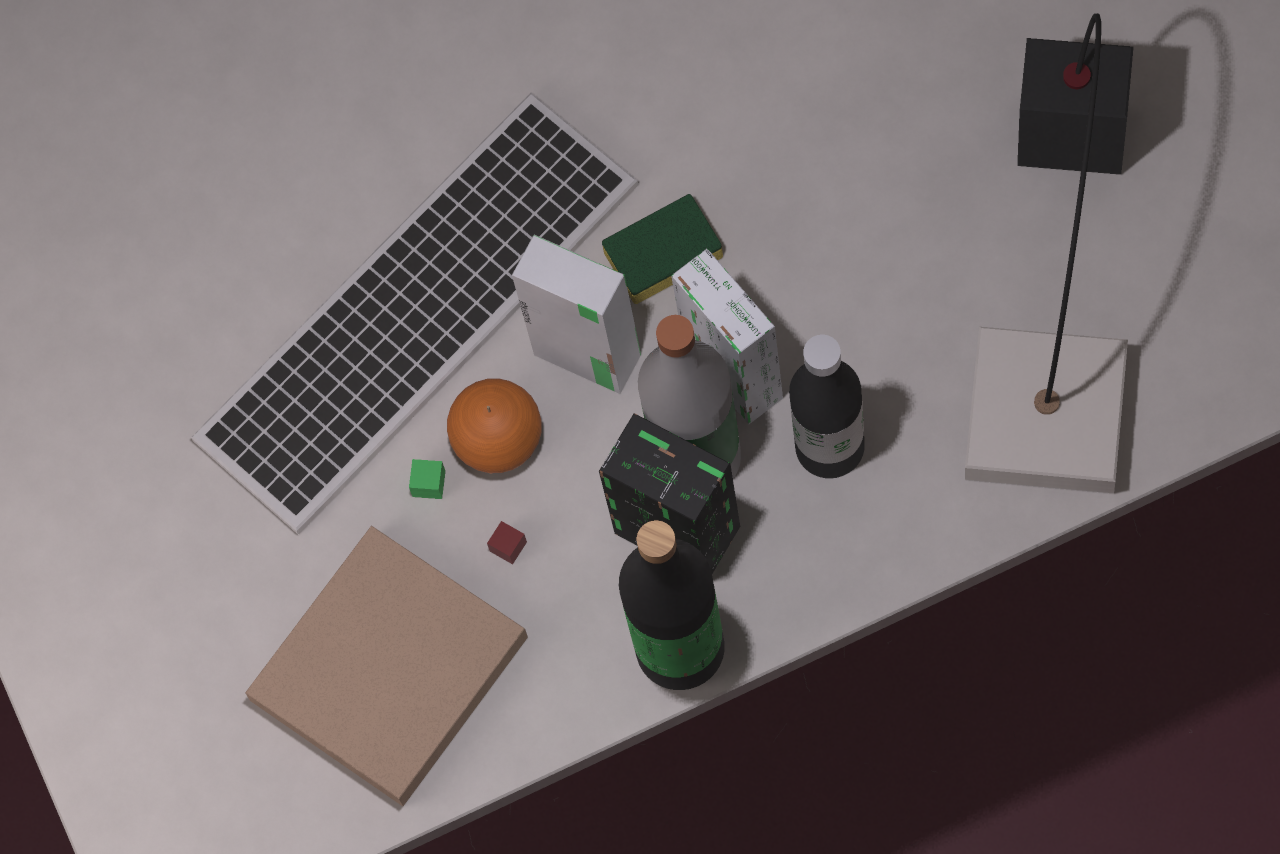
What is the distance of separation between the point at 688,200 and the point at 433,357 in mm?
262

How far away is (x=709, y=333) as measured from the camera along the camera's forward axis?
3.347 m

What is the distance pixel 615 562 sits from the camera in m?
3.431

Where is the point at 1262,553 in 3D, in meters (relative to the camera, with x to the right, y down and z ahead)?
(0.627, 0.127, 4.033)

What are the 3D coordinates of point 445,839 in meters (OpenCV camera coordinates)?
(-0.194, 0.412, 3.996)

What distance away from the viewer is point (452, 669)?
338.1cm

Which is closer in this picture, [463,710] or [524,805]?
[463,710]

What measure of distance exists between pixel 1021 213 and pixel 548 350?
0.434 meters

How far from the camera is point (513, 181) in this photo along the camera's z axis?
3.538 m

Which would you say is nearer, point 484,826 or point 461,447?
point 461,447

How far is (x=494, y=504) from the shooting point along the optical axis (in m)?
3.456

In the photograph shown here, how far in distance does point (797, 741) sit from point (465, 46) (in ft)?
2.725

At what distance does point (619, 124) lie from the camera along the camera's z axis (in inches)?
140.43

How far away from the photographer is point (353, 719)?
337.2 cm

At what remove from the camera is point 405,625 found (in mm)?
3397

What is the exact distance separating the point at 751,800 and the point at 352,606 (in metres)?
0.715

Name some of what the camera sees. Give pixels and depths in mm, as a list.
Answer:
- box [731, 332]: 3304 mm

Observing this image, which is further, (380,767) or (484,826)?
(484,826)
